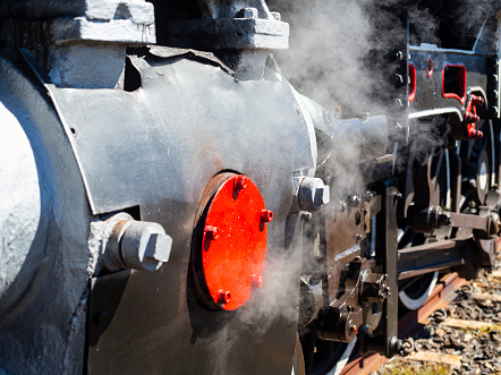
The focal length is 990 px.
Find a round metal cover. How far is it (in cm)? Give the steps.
Location: (235, 243)
Endpoints: (228, 309), (240, 176)
Size in pixels = sqrt((240 - 228)**2 + (309 - 176)**2) = 134 px
Physical size ~ 29.5 cm
Distance = focal length * physical size / size in pixels = 990 * 29.5 / 134 = 217.9 cm
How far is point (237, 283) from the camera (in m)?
2.21
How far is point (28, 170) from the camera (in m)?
1.79
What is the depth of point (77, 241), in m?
1.82
